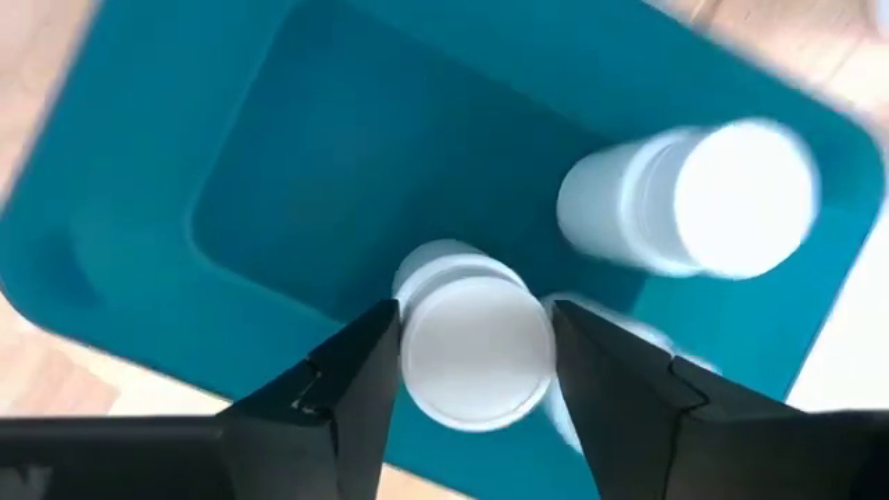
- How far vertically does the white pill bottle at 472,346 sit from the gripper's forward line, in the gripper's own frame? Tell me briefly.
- Approximately 0.2 centimetres down.
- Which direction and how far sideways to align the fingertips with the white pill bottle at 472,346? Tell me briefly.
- Looks like 0.3 centimetres left.
